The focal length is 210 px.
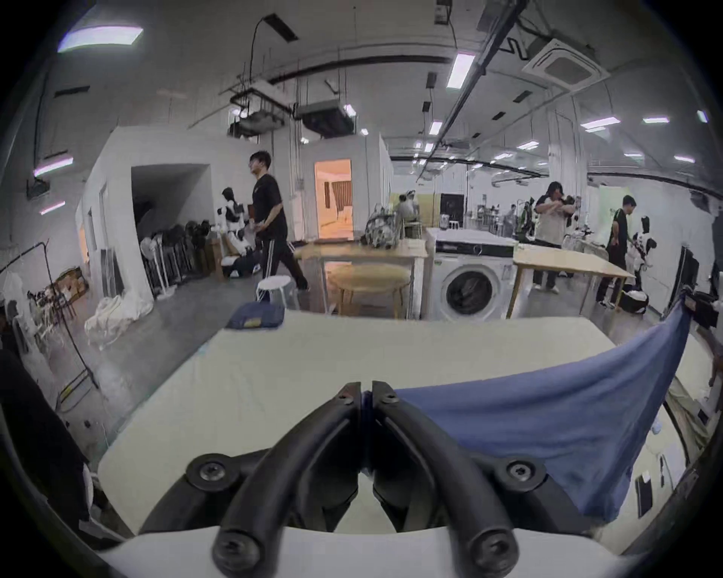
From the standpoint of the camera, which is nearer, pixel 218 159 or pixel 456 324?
pixel 456 324

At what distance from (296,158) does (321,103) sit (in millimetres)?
1956

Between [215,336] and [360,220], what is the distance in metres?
5.83

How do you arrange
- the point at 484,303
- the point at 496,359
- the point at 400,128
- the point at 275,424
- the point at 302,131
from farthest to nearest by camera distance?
the point at 400,128 > the point at 302,131 > the point at 484,303 > the point at 496,359 > the point at 275,424

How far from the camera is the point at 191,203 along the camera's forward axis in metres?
3.71

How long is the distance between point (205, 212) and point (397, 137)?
23.081 ft

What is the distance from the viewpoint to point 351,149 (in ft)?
17.49

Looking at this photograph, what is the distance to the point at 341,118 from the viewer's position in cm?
412.6

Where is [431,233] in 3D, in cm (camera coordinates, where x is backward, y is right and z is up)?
(-155.7, 53.3, 43.1)

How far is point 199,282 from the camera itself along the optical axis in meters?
3.36

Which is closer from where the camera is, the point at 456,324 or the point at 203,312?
the point at 456,324

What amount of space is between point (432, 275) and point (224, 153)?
5318 millimetres

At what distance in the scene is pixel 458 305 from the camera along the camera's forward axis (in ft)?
4.88

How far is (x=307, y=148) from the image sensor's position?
544.1 cm

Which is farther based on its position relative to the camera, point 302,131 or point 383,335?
point 302,131

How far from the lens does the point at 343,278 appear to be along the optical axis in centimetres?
187.9

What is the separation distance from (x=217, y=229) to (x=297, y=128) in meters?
4.21

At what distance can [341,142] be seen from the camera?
5.28 meters

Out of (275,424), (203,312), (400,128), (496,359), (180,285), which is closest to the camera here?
(275,424)

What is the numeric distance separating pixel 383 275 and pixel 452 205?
677.8 centimetres

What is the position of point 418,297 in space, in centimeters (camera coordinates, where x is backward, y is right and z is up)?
(-180.2, 49.1, -6.5)

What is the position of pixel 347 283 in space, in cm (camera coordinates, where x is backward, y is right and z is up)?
(-177.0, -12.0, 5.0)

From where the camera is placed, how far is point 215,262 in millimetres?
3929
